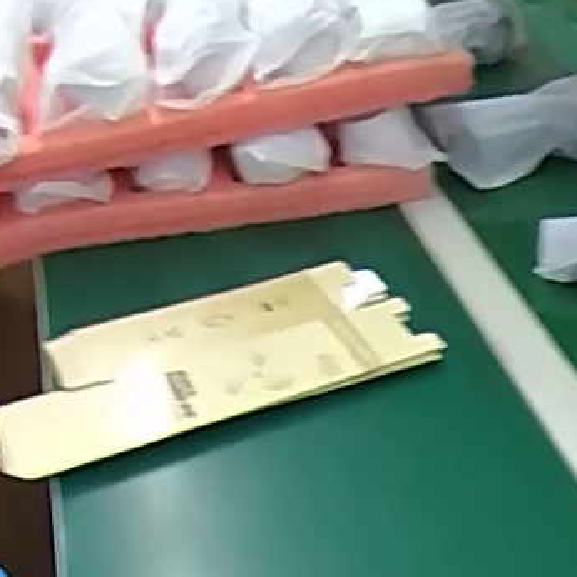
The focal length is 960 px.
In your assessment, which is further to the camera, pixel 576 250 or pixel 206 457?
pixel 576 250

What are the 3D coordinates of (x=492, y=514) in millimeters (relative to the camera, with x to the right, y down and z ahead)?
(125, 138, 575)

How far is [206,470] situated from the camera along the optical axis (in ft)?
1.897

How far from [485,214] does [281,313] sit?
29.2cm

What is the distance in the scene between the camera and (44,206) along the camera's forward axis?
0.726 metres

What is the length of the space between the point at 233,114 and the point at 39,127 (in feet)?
0.456

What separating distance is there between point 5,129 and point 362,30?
10.86 inches

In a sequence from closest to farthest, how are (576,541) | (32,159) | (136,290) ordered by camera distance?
(576,541) < (32,159) < (136,290)

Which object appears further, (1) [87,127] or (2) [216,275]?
(2) [216,275]

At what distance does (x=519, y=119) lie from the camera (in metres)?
0.856

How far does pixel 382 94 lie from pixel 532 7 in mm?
674

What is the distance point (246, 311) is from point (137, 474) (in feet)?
0.475

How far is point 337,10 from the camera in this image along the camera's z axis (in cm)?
75.0

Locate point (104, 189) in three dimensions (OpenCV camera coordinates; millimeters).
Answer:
(-141, -75, 743)

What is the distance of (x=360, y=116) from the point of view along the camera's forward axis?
2.505ft

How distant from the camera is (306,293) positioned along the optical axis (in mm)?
671

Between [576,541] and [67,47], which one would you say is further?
[67,47]

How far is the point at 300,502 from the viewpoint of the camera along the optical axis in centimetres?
58.7

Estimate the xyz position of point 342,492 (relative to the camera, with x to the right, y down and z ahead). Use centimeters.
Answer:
(3.3, 12.7, 58.7)

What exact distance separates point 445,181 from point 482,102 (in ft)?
0.261

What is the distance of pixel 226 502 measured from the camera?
23.04 inches

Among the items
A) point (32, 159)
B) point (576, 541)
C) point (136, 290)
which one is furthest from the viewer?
point (136, 290)

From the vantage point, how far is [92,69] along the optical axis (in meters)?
0.673
